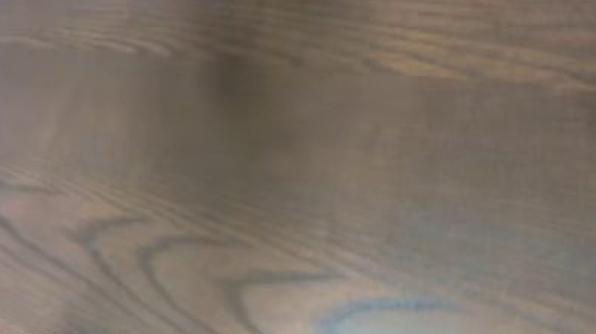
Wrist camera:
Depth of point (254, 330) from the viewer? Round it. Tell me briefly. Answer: Point (254, 330) lies at roughly 40 centimetres from the camera.
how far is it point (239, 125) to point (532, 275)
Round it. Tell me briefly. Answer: From point (239, 125) to point (532, 275) it is 30 centimetres.
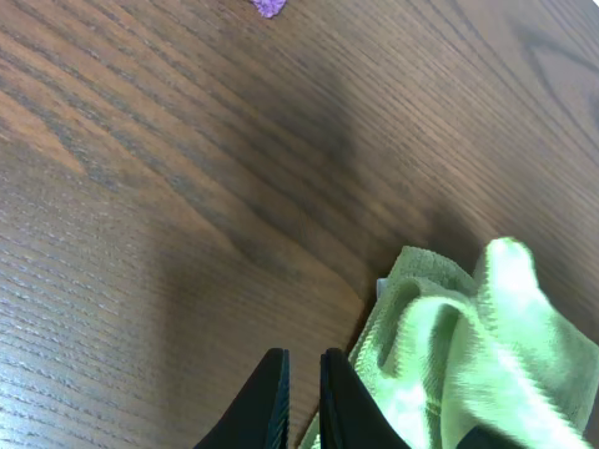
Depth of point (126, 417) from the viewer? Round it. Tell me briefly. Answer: Point (126, 417) lies at roughly 16 centimetres from the camera.
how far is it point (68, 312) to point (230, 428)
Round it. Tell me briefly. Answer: From point (68, 312) to point (230, 428) it is 12 centimetres.
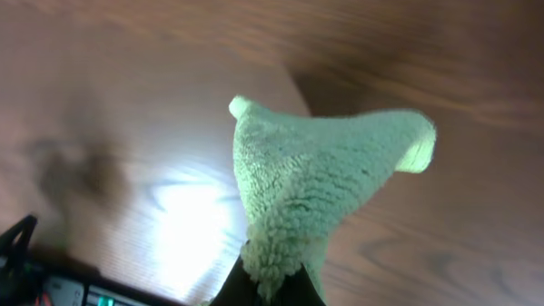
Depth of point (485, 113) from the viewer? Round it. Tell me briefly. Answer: Point (485, 113) lies at roughly 38 centimetres from the camera.
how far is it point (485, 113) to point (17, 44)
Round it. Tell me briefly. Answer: From point (485, 113) to point (17, 44) it is 67 centimetres.
